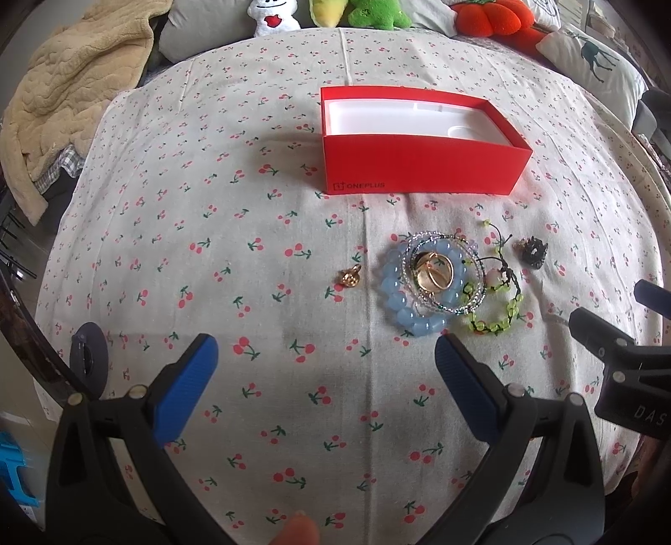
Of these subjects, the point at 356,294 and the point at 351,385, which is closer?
the point at 351,385

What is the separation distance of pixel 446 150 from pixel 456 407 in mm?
170

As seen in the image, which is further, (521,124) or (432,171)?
(521,124)

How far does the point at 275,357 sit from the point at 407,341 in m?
0.08

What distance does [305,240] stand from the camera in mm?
183

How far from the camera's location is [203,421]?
125 mm

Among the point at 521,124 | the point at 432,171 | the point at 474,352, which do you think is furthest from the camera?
the point at 521,124

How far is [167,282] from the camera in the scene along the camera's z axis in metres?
0.18

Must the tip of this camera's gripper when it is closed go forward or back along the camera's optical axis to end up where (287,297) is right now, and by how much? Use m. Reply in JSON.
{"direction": "forward", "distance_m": 0.035}

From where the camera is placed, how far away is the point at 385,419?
0.392 ft

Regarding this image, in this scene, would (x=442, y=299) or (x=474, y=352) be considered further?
(x=442, y=299)

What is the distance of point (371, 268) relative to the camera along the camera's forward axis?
170 millimetres

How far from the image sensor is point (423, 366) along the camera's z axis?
0.13 m

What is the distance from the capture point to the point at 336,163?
175mm

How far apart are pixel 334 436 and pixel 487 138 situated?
10.66 inches

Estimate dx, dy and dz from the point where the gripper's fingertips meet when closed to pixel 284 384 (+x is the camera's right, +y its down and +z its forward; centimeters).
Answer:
(-2.2, 3.4, 0.4)

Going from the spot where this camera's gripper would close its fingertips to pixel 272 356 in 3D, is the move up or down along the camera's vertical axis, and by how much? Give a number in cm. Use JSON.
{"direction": "down", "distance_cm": 2.1}

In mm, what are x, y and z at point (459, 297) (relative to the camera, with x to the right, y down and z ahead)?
(90, 22, 154)

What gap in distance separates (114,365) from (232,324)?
0.12m

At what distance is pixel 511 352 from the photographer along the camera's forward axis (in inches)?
4.97

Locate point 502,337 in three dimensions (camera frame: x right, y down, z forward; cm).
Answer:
(11.6, 4.7, 13.4)

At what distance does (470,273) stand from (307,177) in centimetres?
15.0

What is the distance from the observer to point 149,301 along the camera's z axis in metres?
0.17

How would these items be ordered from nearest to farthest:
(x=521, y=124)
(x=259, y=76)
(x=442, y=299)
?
1. (x=442, y=299)
2. (x=521, y=124)
3. (x=259, y=76)

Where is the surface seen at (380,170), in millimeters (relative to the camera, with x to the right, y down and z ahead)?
(42, -70, 180)

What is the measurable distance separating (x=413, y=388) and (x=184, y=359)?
0.12m

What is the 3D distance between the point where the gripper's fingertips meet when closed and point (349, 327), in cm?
2.6
